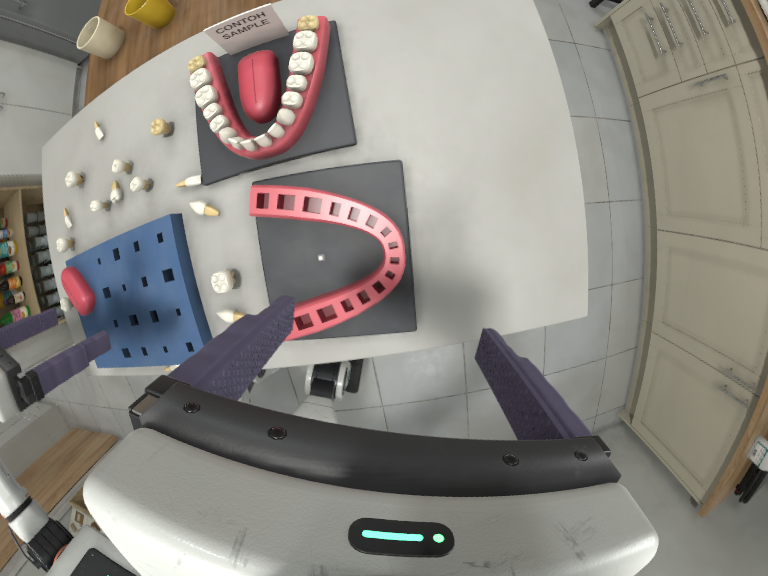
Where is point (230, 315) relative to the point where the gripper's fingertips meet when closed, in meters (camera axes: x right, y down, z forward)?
(-0.240, 0.015, 0.231)

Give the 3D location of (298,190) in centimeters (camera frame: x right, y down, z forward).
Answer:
(-10.8, -12.3, 36.7)

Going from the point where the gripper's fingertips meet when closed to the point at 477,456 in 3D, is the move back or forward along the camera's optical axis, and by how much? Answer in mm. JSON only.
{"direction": "back", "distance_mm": 139}

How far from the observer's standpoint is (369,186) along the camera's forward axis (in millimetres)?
397

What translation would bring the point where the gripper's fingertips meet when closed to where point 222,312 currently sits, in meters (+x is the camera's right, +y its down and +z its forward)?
(-0.255, 0.010, 0.232)

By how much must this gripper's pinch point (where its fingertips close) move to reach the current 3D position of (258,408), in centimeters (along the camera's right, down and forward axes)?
(-3.5, 0.3, -13.4)

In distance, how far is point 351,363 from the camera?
1.123 meters

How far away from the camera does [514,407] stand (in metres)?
0.136

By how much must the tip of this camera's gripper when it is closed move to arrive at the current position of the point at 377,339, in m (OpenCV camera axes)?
(-0.012, 0.050, 0.255)

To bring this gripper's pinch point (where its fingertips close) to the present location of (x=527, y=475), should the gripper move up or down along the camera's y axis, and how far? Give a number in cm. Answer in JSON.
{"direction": "down", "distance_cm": 1.8}

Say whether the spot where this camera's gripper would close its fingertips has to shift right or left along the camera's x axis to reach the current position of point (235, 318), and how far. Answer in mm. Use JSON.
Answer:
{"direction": "left", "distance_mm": 235}

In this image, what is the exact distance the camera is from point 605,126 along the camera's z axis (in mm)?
1041

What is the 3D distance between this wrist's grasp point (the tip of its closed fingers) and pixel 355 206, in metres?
0.212

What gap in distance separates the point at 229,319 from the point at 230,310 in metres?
0.014

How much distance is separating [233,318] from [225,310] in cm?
1.8

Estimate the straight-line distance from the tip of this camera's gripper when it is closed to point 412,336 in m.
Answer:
0.260

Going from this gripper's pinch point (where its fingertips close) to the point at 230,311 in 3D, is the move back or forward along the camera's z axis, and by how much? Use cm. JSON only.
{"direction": "forward", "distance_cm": 23.4}

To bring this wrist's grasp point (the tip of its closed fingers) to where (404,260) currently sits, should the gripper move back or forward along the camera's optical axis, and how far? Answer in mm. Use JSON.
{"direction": "forward", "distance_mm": 181}

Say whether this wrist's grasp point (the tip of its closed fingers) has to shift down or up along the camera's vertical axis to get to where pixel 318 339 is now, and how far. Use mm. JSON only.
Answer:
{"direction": "down", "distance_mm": 51}

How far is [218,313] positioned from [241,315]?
40 millimetres
